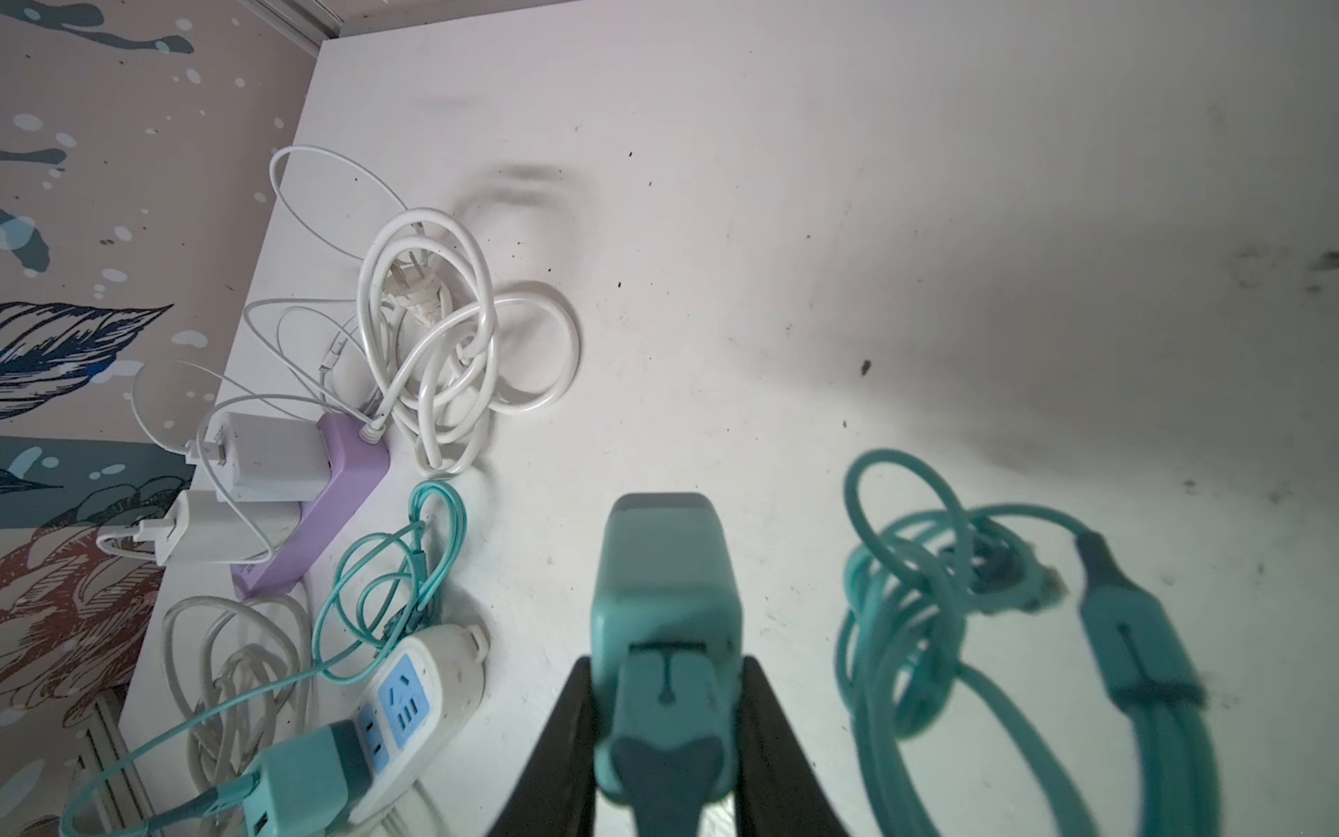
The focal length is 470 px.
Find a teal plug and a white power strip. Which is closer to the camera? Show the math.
Teal plug: pixel (667, 614), depth ≈ 7.4 cm
White power strip: pixel (425, 692), depth ≈ 25.2 cm
Comparison: 7.4 < 25.2
Closer: teal plug
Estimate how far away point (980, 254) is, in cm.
18.4
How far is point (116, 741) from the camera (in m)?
0.48
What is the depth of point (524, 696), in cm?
25.6
